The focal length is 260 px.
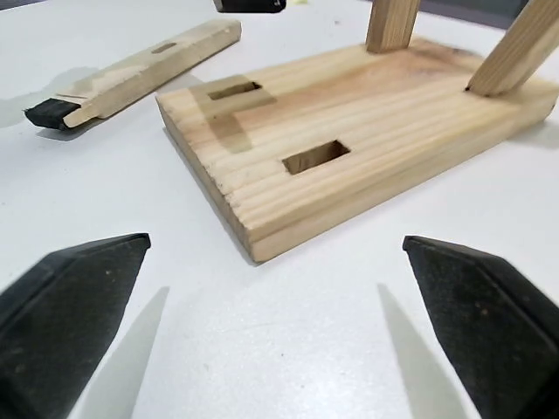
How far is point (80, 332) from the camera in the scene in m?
0.066

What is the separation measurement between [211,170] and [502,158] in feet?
0.575

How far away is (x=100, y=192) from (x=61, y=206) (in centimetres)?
2.1

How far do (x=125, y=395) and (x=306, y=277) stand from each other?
0.079 m

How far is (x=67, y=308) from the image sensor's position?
0.201 feet

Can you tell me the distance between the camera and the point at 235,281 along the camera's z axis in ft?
0.392

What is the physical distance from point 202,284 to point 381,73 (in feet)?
0.634

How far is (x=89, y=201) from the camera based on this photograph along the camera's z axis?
153 millimetres

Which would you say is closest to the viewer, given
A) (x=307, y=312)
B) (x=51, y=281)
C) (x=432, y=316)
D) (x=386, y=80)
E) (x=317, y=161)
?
(x=51, y=281)

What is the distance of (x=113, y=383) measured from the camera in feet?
0.306

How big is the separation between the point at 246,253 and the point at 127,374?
2.54 inches

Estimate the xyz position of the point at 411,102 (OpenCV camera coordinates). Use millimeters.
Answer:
(84, -77, 168)

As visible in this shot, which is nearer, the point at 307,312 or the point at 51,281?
the point at 51,281

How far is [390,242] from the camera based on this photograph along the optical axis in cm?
13.0

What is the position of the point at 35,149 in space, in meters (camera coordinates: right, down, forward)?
(-0.170, -0.053, 0.185)

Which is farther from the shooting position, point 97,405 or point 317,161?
point 317,161

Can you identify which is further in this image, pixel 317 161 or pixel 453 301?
pixel 317 161

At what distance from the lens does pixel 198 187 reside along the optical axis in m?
0.159

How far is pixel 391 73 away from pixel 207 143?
0.149 m

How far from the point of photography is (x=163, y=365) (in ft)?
0.321

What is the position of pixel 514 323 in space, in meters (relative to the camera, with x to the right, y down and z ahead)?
(0.048, 0.020, 0.054)

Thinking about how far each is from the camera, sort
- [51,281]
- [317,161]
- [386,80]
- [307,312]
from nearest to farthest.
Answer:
[51,281] → [307,312] → [317,161] → [386,80]

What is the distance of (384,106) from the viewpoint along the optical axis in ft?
0.539
